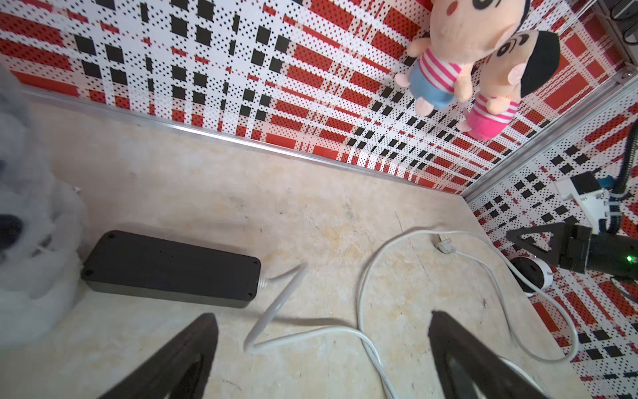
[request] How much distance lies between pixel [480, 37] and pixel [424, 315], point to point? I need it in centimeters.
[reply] 39.9 cm.
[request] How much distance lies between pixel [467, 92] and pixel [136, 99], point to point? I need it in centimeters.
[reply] 53.4 cm.
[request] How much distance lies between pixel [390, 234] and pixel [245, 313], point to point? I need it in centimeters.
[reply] 31.9 cm.
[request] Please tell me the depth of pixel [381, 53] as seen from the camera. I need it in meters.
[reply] 0.405 m.
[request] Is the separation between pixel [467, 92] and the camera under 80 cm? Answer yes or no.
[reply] Yes.
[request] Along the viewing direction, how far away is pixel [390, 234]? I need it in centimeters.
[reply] 47.6 cm.
